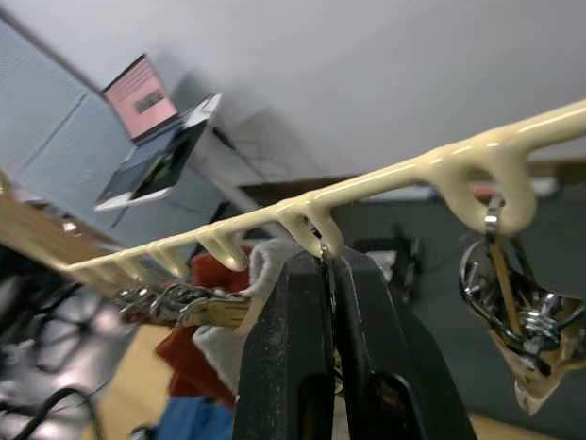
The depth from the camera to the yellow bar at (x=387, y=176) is 3.1 inches.
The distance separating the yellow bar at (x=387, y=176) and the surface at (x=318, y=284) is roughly 1.1 inches.
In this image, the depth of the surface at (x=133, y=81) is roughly 48.2 inches.
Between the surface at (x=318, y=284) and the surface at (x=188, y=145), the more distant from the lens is the surface at (x=188, y=145).
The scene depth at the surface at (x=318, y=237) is 3.8 inches.
